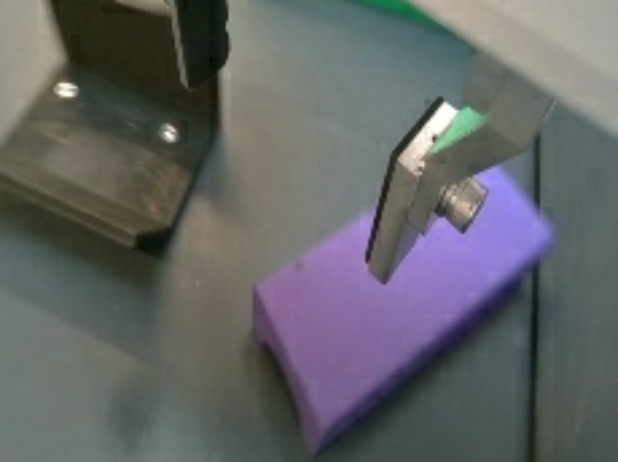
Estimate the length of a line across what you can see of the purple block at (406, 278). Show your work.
Actual size ~ 14.9 cm
Endpoints: (284, 370), (520, 193)
Size in the image = sqrt((520 - 284)**2 + (370 - 193)**2) = 295 px
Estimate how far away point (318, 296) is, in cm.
19.5
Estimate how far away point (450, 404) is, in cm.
21.2
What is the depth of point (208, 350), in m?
0.218
